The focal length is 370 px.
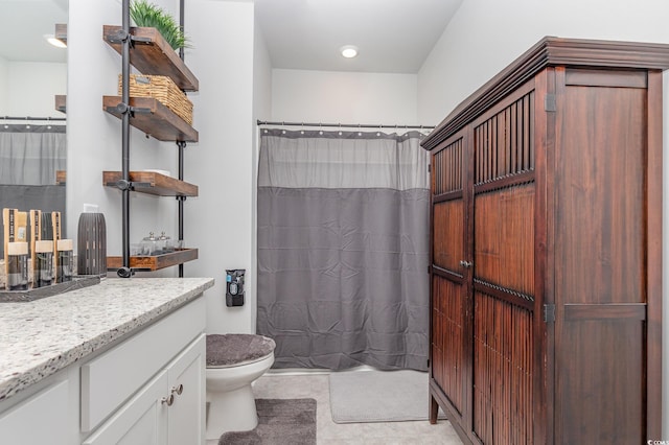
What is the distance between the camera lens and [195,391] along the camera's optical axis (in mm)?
1354

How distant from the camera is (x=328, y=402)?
2.30 m

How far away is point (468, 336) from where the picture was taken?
5.12 feet

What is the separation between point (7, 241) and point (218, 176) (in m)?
1.49

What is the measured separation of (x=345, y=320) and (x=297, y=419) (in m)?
0.81

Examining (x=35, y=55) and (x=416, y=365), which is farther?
(x=416, y=365)

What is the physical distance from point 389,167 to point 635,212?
182 cm

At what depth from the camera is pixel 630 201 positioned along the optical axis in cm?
106

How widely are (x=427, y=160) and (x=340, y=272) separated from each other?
107 cm

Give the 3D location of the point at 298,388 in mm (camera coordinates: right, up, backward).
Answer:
(-246, -1130, -2510)

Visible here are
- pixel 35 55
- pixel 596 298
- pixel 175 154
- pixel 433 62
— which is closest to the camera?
pixel 596 298

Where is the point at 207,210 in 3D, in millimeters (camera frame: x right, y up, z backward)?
(-877, 83, -2543)

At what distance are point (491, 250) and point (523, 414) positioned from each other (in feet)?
1.77

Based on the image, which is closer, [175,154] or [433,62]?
[175,154]

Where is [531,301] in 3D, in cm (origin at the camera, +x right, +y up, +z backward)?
(58, -23, -109)

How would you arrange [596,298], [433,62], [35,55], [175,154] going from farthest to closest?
[433,62]
[175,154]
[35,55]
[596,298]

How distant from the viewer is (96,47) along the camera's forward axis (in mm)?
1608

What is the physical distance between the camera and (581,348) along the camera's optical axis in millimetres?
1049

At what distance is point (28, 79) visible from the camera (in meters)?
1.26

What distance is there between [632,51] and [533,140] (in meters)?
0.34

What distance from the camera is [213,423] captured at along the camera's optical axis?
1916 millimetres

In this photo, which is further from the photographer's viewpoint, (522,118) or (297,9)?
(297,9)

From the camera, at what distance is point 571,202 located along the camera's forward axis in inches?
41.2
